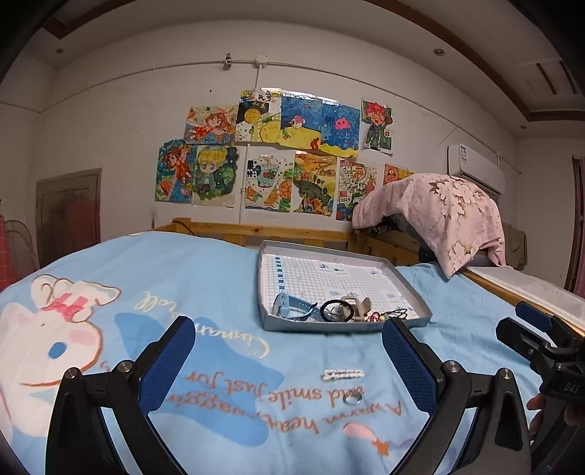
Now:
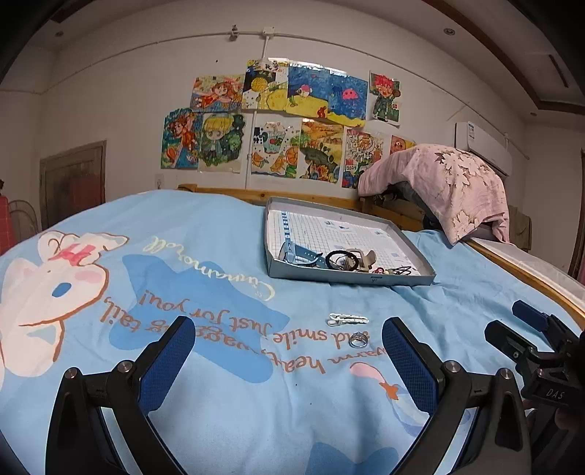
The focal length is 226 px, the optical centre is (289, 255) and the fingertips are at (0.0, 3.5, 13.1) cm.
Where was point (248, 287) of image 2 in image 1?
[242, 344]
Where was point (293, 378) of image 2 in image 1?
[288, 438]
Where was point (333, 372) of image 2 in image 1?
[327, 432]
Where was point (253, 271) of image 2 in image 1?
[247, 326]
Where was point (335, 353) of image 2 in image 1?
[329, 412]
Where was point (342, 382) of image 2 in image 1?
[336, 441]
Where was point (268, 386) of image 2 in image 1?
[264, 448]
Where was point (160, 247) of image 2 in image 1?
[152, 304]
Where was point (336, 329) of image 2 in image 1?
[330, 386]
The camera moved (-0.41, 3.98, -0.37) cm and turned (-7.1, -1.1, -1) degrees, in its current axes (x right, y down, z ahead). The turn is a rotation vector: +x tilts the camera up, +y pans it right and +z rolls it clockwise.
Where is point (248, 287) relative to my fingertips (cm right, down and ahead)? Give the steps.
In image 1: (242, 344)
Lens distortion: too large to triangulate
Depth ≈ 29.9 cm
Right of the camera = (x - centre x) × depth / focal length = (248 - 289) × 29.9 / 226 = -5.4 cm
Down from the camera = (y - centre y) × depth / focal length = (287 - 255) × 29.9 / 226 = 4.2 cm
Offset = (right, down, depth) - fingertips = (-5.4, 4.2, 29.9) - (0.0, 3.5, 13.1) = (-5.4, 0.7, 16.8) cm
Is that point where the fingertips would close? no
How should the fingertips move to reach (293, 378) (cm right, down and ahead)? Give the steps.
In image 1: (288, 438)
Lens distortion: too large to triangulate
Depth ≈ 18.1 cm
Right of the camera ≈ 0.4 cm
Down from the camera ≈ 11.1 cm
Offset = (right, down, depth) - fingertips = (0.4, 11.1, 18.1) - (0.0, 3.5, 13.1) = (0.4, 7.6, 5.0) cm
Is that point where the fingertips would close? no
